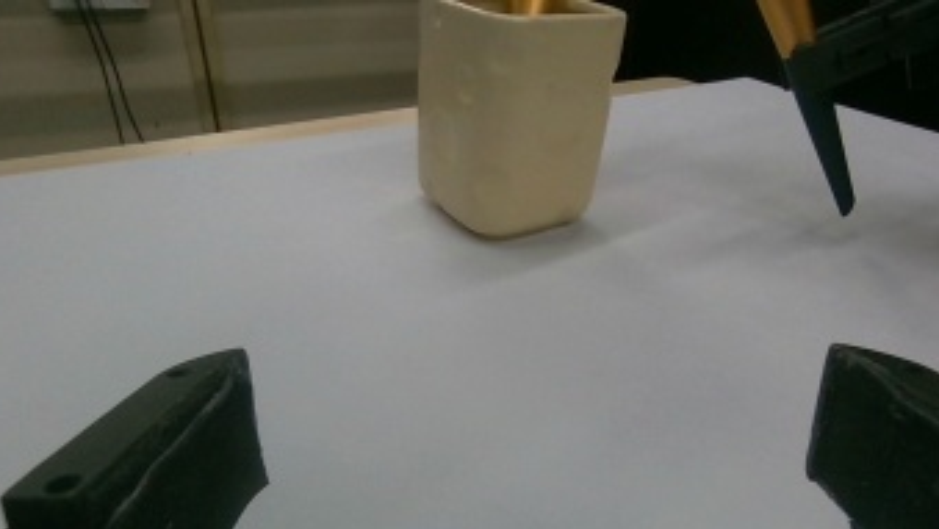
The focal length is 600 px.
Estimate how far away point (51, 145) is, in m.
1.213
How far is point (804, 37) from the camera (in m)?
0.293
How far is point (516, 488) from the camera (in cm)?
18.9
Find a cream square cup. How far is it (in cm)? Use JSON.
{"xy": [516, 73], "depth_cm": 26.3}
